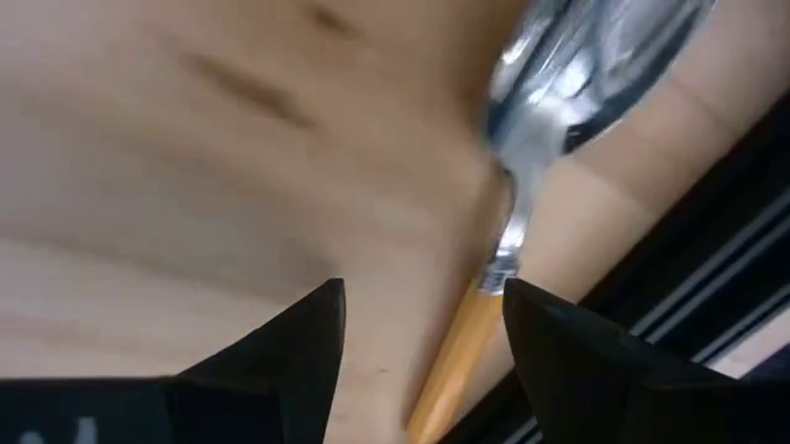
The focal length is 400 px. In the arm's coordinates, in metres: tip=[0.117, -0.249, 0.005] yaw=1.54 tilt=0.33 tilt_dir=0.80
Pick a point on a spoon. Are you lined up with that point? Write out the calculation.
Spoon: pixel (590, 51)
Spot straight below the gripper: (407, 246)
Gap right in the picture ≈ 0.039 m
Gap up in the picture ≈ 0.058 m
Picture right, in the arm's axes = (cos(yaw), sin(yaw)) = (cos(1.54), sin(1.54)) = (0.031, 1.000)
Picture up, in the arm's axes = (-sin(yaw), cos(yaw)) = (-1.000, 0.031)
Move = gap right · picture right + gap up · picture up = 0.039 · (0.031, 1.000) + 0.058 · (-1.000, 0.031) = (-0.057, 0.041) m
New position = tip + move = (0.117, -0.249) + (-0.057, 0.041) = (0.060, -0.208) m
Length of the move = √((-0.057)² + 0.041²) = 0.070 m
Lined up (within 0.02 m)? 0.070 ≥ 0.02, so no
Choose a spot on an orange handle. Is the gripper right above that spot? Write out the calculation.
Orange handle: pixel (478, 313)
Spot straight below the gripper: (407, 246)
Gap right in the picture ≈ 0.027 m
Gap up in the picture ≈ -0.034 m
Picture right, in the arm's axes = (cos(yaw), sin(yaw)) = (cos(1.54), sin(1.54)) = (0.031, 1.000)
Picture up, in the arm's axes = (-sin(yaw), cos(yaw)) = (-1.000, 0.031)
Move = gap right · picture right + gap up · picture up = 0.027 · (0.031, 1.000) + (-0.034) · (-1.000, 0.031) = (0.035, 0.026) m
New position = tip + move = (0.117, -0.249) + (0.035, 0.026) = (0.152, -0.223) m
Length of the move = √(0.035² + 0.026²) = 0.044 m
Lined up (within 0.02 m)? 0.044 ≥ 0.02, so no
